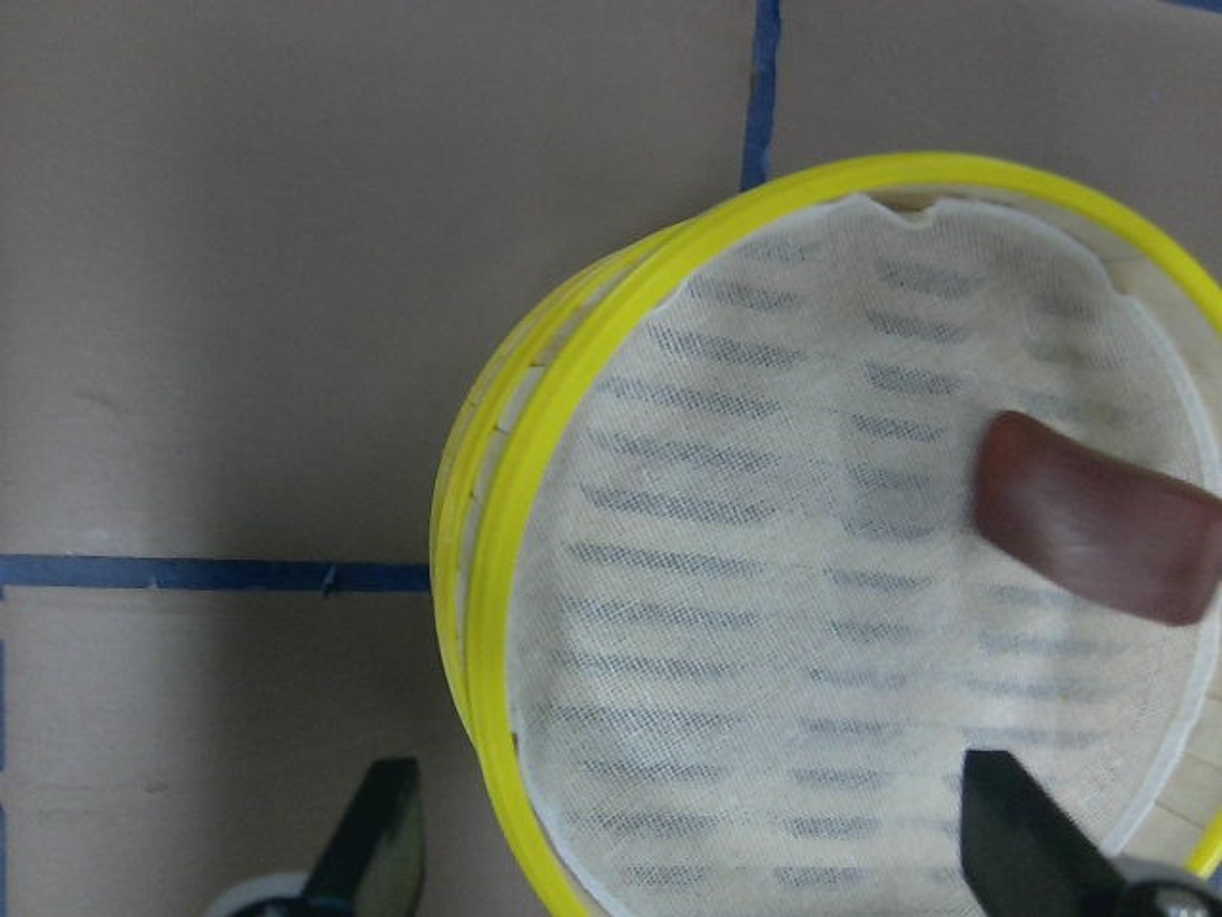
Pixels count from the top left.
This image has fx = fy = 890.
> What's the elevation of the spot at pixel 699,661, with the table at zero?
9.1 centimeters
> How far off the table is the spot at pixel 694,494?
9.1 centimeters
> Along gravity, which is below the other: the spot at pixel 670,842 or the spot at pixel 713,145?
The spot at pixel 713,145
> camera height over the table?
30.8 centimeters
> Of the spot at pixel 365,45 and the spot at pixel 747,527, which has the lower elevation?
The spot at pixel 365,45
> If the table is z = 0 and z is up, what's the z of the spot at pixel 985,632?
9.1 centimeters
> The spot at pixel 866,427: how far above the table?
9.0 centimeters
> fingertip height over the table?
16.2 centimeters
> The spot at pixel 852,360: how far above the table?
9.1 centimeters
